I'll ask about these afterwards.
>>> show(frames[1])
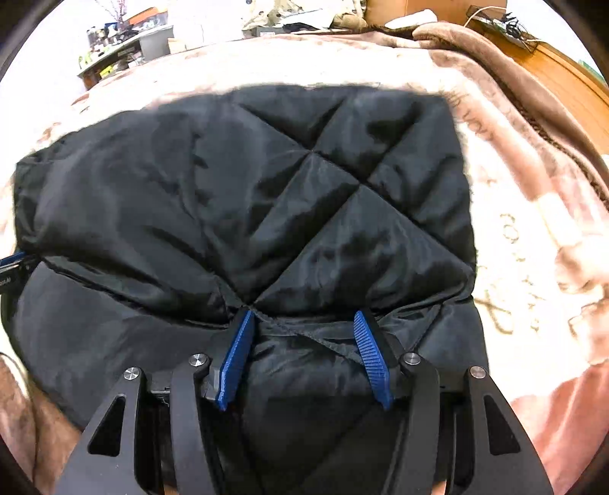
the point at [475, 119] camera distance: 257 mm
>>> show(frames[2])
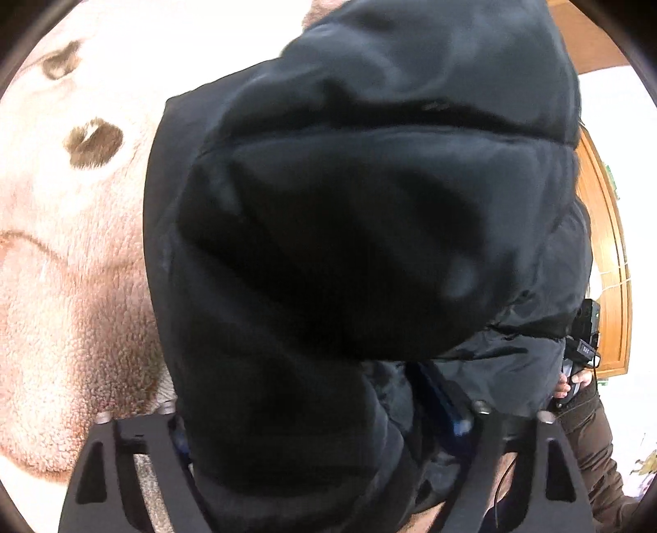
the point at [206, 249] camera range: 58 mm
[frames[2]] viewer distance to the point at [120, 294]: 202 mm
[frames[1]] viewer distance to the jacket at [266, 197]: 111 mm
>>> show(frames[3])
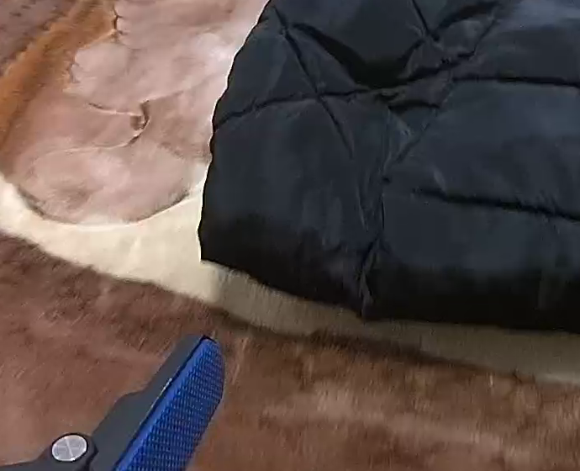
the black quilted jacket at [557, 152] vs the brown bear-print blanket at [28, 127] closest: the black quilted jacket
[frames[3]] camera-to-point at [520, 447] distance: 238 mm
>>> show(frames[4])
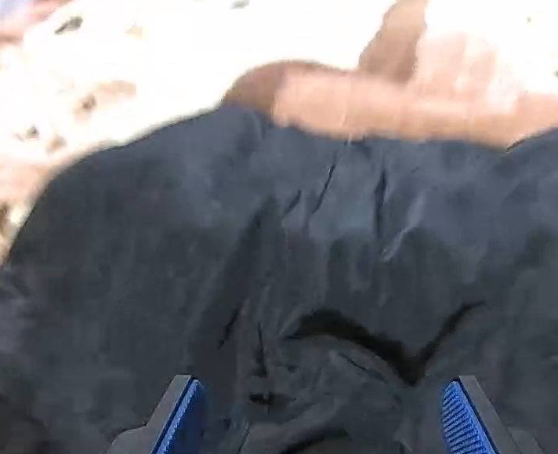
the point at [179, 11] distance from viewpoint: 726 mm
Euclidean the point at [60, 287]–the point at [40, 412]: 76 mm
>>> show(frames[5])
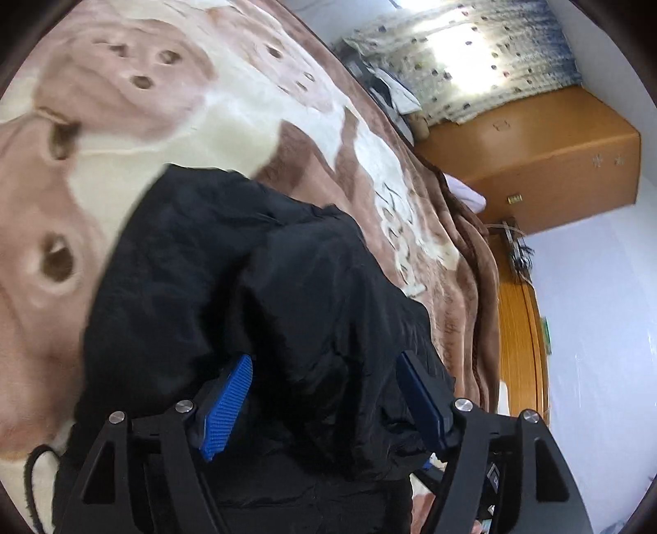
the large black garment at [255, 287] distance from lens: 116 mm
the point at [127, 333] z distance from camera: 94 mm
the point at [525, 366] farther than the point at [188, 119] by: 662 mm
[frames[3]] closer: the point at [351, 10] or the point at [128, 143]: the point at [351, 10]
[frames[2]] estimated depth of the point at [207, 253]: 58 mm
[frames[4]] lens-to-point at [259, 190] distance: 251 mm
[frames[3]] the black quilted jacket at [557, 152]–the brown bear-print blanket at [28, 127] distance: 445 mm
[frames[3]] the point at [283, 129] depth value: 276 mm
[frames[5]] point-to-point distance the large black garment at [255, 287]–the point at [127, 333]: 71 mm
